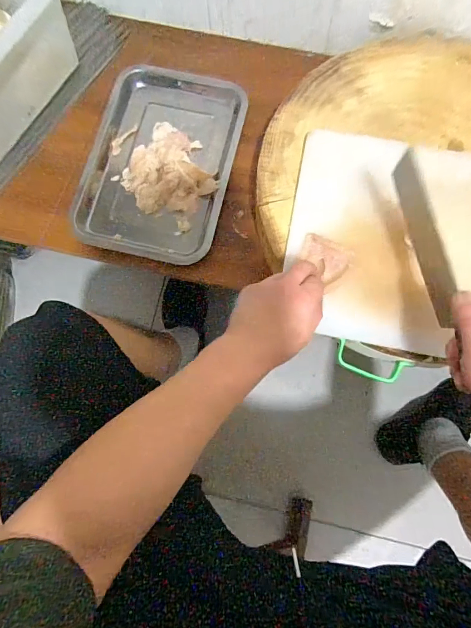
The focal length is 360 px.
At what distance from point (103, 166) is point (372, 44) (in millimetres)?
435

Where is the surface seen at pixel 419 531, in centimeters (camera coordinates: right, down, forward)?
(34.0, 40.1, 66.9)

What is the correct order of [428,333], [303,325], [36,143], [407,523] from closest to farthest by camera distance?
1. [303,325]
2. [428,333]
3. [36,143]
4. [407,523]

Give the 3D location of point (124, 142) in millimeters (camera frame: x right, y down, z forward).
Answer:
(-173, -267, 564)

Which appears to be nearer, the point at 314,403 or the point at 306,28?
the point at 306,28

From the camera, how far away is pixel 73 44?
54.3 centimetres

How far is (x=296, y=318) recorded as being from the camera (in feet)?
1.156

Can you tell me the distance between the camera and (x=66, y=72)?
1.817 feet

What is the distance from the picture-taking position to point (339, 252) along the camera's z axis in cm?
43.2

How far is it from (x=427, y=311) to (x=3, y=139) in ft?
2.039

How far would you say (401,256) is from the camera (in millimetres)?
441

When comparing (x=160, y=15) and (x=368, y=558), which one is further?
(x=368, y=558)

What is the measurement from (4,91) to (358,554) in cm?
97.3

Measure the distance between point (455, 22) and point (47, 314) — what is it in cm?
68.4

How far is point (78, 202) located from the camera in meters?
0.527

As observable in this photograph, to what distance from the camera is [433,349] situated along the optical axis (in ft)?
1.374

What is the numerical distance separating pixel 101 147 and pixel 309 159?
1.029ft

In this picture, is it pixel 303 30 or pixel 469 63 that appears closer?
pixel 469 63

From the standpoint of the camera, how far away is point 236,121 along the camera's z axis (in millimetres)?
557

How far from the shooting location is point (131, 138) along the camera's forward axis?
56.9 cm

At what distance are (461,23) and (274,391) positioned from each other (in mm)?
702

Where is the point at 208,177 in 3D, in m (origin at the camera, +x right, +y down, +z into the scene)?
(-0.040, -0.203, 0.540)

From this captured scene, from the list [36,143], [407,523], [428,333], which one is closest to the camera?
[428,333]
